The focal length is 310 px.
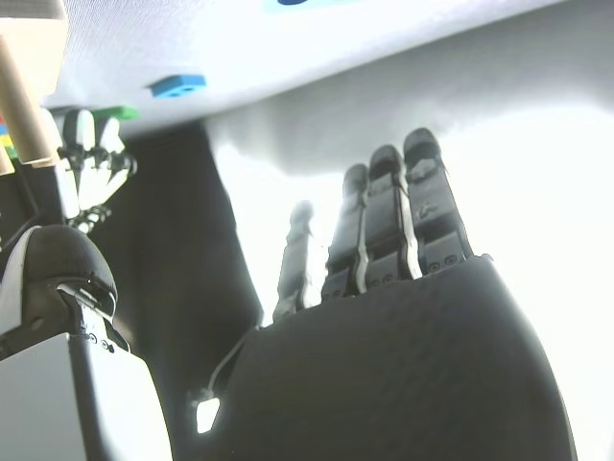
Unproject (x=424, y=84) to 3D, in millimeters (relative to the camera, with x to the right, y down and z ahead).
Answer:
(104, -174, 341)

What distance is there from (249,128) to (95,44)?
0.379 m

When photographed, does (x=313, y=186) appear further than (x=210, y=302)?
No

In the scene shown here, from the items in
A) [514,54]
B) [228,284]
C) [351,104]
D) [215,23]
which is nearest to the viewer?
[215,23]

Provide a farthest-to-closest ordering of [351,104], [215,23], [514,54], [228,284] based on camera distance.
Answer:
[228,284] → [351,104] → [514,54] → [215,23]

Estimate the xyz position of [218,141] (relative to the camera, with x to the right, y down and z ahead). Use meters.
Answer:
(-0.199, -0.187, 0.570)

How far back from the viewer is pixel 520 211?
34.8cm

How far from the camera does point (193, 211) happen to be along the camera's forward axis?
671mm

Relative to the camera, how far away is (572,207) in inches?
12.57

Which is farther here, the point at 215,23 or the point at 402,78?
the point at 402,78

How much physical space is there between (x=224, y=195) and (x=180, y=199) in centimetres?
12.5

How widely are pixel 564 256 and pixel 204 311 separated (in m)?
0.661

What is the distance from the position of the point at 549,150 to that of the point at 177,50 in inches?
13.01

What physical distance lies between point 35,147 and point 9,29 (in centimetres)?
3.6

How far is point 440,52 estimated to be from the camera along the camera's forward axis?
31.8cm

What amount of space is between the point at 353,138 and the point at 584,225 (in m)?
0.277

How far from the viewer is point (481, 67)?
30.6cm

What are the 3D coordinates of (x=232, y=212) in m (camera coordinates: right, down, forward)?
(-0.190, -0.065, 0.626)

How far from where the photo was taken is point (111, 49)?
15.7 cm

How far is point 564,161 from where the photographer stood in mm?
306

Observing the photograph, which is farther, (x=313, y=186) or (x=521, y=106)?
(x=313, y=186)

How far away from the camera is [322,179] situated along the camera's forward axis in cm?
47.8

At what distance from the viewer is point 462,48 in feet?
1.004
